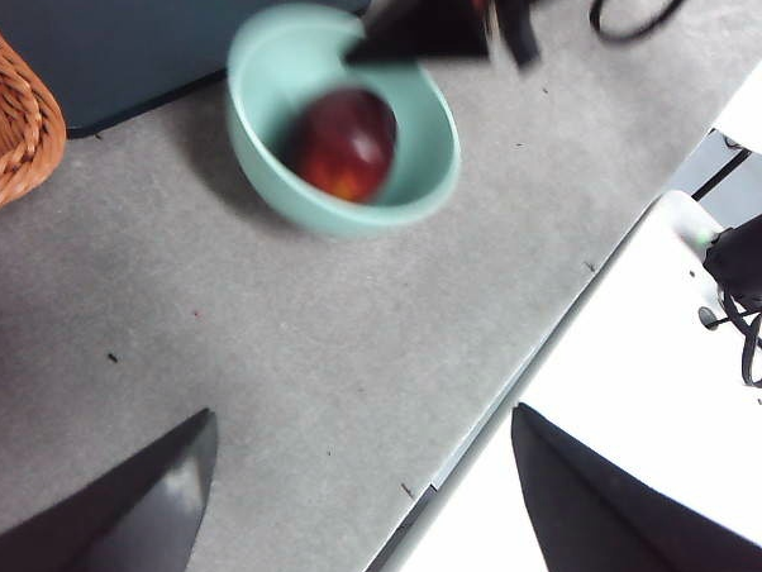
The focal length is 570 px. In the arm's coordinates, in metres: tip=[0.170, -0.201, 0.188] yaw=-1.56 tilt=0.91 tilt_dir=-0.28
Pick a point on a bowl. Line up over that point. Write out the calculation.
Bowl: at (268, 158)
Going straight down, the gripper lands at: (242, 519)
Offset right in the image ~ -0.015 m, ignoring height (the point only appears right of the landing spot because of the viewpoint)
Offset up in the image ~ 0.146 m
Image right, in the arm's axes = (cos(yaw), sin(yaw)) = (cos(-1.56), sin(-1.56)) = (0.011, -1.000)
Image up, in the arm's axes = (-sin(yaw), cos(yaw)) = (1.000, 0.011)
Move = offset right * image right + offset up * image up = -0.015 * (0.011, -1.000) + 0.146 * (1.000, 0.011) = (0.146, 0.017) m
Target = tip + move = (0.170, -0.201) + (0.146, 0.017) = (0.316, -0.184) m
Length of the move = sqrt(0.146**2 + 0.017**2) = 0.147 m
Lined up to begin with (within 0.02 m)? 0.147 >= 0.02, so no
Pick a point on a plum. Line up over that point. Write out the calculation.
Plum: at (343, 144)
Going straight down, the gripper lands at: (242, 519)
Offset right in the image ~ 0.022 m
Offset up in the image ~ 0.170 m
Image right, in the arm's axes = (cos(yaw), sin(yaw)) = (cos(-1.56), sin(-1.56)) = (0.011, -1.000)
Image up, in the arm's axes = (-sin(yaw), cos(yaw)) = (1.000, 0.011)
Move = offset right * image right + offset up * image up = 0.022 * (0.011, -1.000) + 0.170 * (1.000, 0.011) = (0.170, -0.020) m
Target = tip + move = (0.170, -0.201) + (0.170, -0.020) = (0.340, -0.221) m
Length of the move = sqrt(0.170**2 + (-0.020)**2) = 0.171 m
Lined up to begin with (within 0.02 m)? 0.171 >= 0.02, so no
